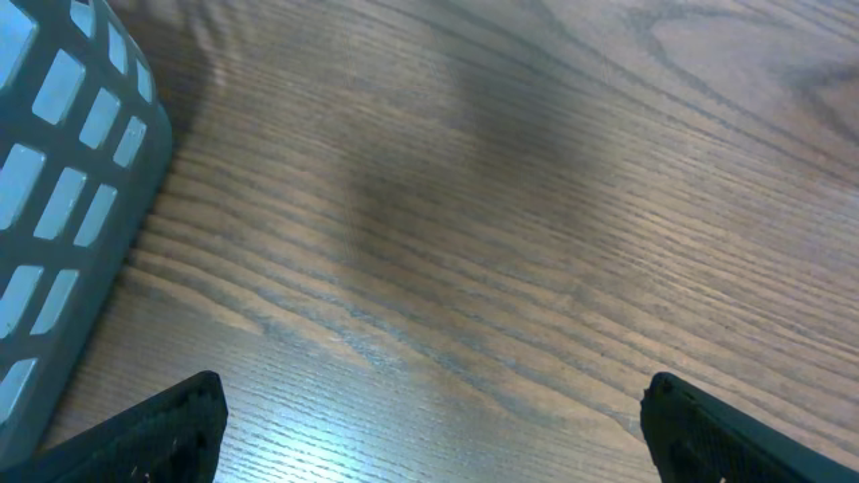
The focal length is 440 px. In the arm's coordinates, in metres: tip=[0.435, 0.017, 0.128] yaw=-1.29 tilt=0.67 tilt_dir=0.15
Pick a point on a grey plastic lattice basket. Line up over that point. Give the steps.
Grey plastic lattice basket: pixel (85, 125)
Where the gripper would land: (402, 358)
Error right in the picture ≈ -0.119 m
Error up in the picture ≈ 0.084 m
Picture right, in the arm's axes = (cos(yaw), sin(yaw)) = (cos(-1.29), sin(-1.29)) = (0.277, -0.961)
Picture up, in the arm's axes = (-sin(yaw), cos(yaw)) = (0.961, 0.277)
Move = error right · picture right + error up · picture up = -0.119 · (0.277, -0.961) + 0.084 · (0.961, 0.277) = (0.048, 0.138) m
New position = tip + move = (0.435, 0.017) + (0.048, 0.138) = (0.483, 0.155) m
Length of the move = √(0.048² + 0.138²) = 0.146 m
Lined up already (within 0.02 m)? 0.146 ≥ 0.02, so no
